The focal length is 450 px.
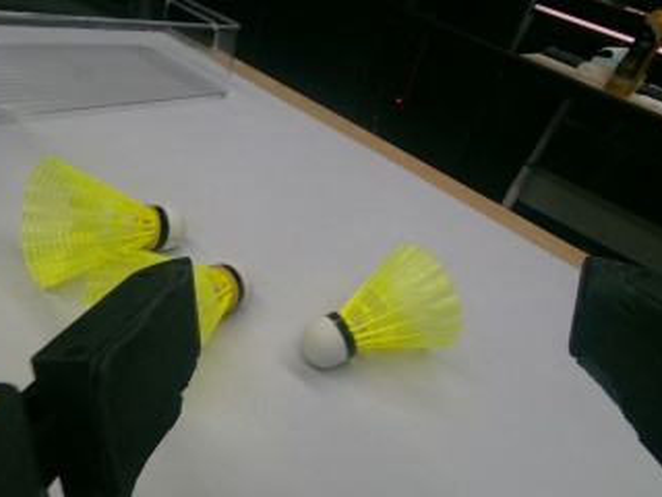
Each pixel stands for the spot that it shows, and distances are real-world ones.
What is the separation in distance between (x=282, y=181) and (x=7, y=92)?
215 mm

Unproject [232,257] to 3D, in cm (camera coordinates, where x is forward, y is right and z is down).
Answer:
(29.2, -6.3, 0.6)

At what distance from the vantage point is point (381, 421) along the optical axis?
0.22m

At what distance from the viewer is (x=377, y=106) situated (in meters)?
2.01

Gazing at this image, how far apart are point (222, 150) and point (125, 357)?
1.208 ft

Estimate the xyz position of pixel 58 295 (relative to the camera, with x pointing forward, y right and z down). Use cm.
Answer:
(23.1, -13.8, 2.4)

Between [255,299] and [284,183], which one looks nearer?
[255,299]

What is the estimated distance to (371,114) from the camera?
1934 millimetres

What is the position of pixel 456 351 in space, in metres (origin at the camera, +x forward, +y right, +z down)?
(0.282, 0.079, 0.065)

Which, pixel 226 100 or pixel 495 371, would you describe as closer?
pixel 495 371

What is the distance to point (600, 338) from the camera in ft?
0.27

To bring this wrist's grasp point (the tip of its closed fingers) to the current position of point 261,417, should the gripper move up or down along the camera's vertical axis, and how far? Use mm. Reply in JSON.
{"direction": "down", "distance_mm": 71}

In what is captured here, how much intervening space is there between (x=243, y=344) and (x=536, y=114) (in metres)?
1.68

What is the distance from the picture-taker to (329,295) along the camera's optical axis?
0.954ft

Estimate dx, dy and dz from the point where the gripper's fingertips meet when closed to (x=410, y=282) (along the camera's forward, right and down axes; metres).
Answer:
(0.128, 0.030, 0.012)

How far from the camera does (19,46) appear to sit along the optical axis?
32.6cm

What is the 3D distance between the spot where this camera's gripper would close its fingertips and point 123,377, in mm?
65

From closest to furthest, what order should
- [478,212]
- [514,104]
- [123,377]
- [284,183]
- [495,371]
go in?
[123,377]
[495,371]
[284,183]
[478,212]
[514,104]

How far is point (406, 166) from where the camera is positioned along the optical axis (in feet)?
1.79

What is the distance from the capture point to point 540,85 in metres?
1.05

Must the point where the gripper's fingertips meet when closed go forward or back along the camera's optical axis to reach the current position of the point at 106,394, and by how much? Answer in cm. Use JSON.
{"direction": "back", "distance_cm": 5.4}

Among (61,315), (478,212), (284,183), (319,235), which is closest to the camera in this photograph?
(61,315)

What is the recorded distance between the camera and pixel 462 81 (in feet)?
5.84

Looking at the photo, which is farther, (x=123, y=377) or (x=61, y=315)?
(x=61, y=315)

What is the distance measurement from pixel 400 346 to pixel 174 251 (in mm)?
148

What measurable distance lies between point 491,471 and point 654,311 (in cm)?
18.1

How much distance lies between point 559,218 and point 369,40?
37.62 inches
